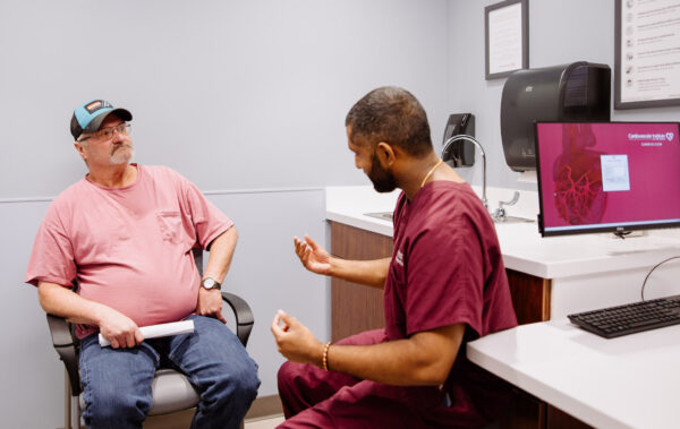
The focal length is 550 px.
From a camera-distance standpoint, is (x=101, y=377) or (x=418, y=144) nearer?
(x=418, y=144)

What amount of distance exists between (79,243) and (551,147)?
1.53 metres

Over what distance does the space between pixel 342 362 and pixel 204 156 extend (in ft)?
5.20

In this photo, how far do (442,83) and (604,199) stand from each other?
5.40 feet

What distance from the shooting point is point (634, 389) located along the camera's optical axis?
956 mm

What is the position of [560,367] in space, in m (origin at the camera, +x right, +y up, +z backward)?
(0.43, -0.30, -1.06)

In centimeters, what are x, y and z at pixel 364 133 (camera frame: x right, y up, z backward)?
(5, 18, -122)

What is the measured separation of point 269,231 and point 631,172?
5.18 feet

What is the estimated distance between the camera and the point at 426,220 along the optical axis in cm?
112

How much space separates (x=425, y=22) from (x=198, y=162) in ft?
4.72

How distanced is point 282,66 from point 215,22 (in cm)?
36

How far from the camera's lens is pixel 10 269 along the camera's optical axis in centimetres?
218

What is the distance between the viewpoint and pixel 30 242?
7.23 feet

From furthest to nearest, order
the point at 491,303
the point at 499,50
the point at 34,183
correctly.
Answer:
1. the point at 499,50
2. the point at 34,183
3. the point at 491,303

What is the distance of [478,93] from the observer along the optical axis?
2.82m

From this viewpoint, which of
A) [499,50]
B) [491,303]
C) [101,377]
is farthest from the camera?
[499,50]

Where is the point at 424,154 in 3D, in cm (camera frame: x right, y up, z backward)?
(19, 14, -123)

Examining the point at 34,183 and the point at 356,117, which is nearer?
the point at 356,117

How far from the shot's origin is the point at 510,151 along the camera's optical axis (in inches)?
93.4

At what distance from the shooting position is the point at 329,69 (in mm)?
2721

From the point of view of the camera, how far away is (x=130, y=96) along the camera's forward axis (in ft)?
7.68

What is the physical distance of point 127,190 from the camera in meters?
1.99

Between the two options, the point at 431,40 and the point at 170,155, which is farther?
the point at 431,40
